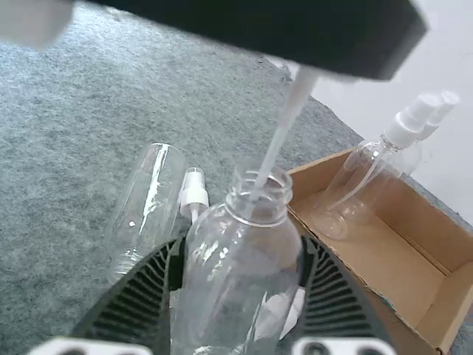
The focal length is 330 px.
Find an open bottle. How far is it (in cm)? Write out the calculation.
Location: (238, 281)
Edge pixels: (185, 255), (300, 273)
Apparent size = √((300 − 185)² + (273 − 255)²) = 116 px
Actual size ≈ 4.2 cm
Depth = focal length × actual size ÷ apparent size = 330 × 4.2 ÷ 116 = 11.9 cm
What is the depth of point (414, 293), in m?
0.297
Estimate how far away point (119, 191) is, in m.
0.260
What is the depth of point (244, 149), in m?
0.357
